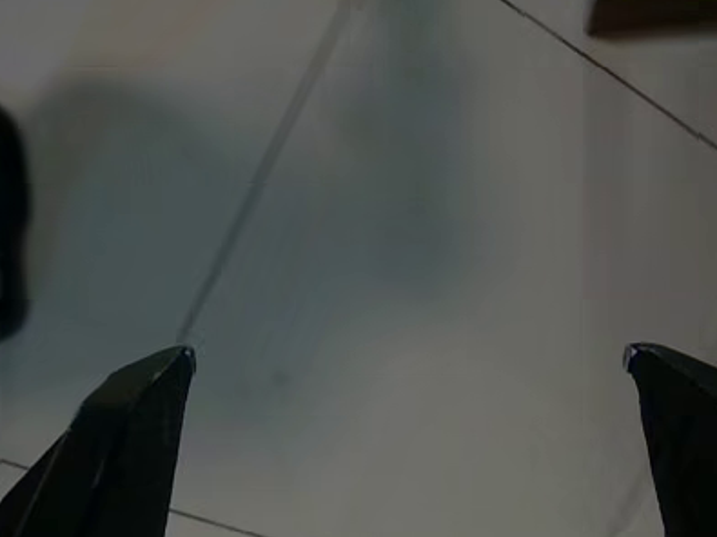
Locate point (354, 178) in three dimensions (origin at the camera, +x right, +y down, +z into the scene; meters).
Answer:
(-0.003, -0.073, 0.599)

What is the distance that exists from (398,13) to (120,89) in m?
0.23

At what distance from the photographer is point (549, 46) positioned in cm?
63.3

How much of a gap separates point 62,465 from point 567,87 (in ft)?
2.08

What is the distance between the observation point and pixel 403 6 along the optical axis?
0.59 meters

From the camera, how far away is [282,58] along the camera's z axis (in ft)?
1.86

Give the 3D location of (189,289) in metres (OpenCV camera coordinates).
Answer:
(-0.135, 0.017, 0.589)

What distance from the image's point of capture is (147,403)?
0.294ft

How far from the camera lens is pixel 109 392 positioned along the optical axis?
88mm

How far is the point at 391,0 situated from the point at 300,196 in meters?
0.17

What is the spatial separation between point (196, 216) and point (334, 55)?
0.549 ft

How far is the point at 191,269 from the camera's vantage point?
0.59 meters

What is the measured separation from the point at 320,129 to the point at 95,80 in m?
0.17

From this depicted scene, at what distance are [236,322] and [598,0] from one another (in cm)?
41.0

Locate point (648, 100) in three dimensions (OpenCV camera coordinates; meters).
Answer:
(0.268, -0.155, 0.678)

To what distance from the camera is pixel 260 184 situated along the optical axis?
1.913 ft

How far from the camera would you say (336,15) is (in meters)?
0.57

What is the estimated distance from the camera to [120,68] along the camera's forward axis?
1.780 ft
